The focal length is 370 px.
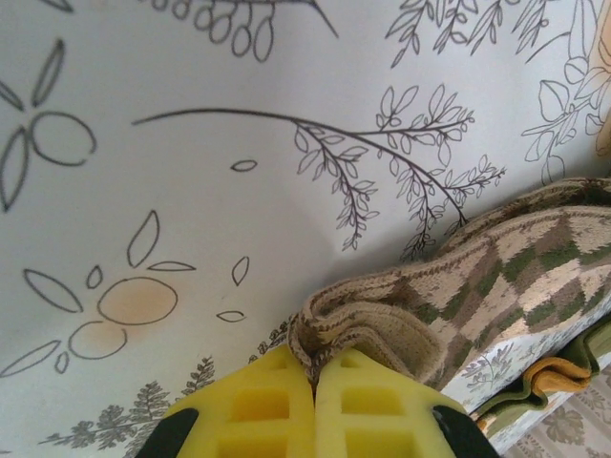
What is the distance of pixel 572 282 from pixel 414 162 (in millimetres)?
91

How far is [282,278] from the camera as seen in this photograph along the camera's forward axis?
0.256 ft

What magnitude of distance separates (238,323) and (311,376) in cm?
1.9

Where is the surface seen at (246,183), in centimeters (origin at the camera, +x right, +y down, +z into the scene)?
(-1.0, -0.7, 6.0)

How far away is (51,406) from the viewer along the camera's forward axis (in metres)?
0.068

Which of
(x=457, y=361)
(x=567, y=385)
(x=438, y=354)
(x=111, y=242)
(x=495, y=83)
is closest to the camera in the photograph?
(x=111, y=242)

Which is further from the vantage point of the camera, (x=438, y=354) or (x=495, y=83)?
(x=438, y=354)

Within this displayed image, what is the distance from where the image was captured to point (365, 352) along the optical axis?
0.089 meters

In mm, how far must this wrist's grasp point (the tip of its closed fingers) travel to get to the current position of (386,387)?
27

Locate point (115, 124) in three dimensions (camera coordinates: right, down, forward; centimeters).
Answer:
(-2.4, -1.3, 4.6)

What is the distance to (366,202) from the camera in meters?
0.077

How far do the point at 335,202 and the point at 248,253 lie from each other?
0.019 meters

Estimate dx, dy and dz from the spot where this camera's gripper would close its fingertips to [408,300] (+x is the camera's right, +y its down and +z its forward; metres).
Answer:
(0.024, -0.016, 0.002)

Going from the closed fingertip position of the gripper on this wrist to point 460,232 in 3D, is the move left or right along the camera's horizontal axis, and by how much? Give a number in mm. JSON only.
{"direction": "right", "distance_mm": 40}

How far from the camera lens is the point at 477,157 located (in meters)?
0.087

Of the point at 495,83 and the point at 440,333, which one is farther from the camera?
the point at 440,333

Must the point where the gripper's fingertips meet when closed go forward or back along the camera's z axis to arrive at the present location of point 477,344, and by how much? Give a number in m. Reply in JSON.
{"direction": "forward", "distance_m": 0.037}

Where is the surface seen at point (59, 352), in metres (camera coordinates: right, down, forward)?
(-0.042, 0.021, 0.061)

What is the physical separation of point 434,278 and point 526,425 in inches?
23.35

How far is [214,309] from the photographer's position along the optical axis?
0.074 metres

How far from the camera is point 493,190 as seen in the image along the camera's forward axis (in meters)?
0.099

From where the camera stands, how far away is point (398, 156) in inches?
2.90

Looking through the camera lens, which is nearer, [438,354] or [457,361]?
[438,354]

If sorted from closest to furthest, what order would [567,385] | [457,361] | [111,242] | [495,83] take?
[111,242], [495,83], [457,361], [567,385]

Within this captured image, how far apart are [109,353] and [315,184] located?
48mm

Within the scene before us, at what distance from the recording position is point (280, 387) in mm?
71

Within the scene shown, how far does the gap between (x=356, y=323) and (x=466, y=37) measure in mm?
62
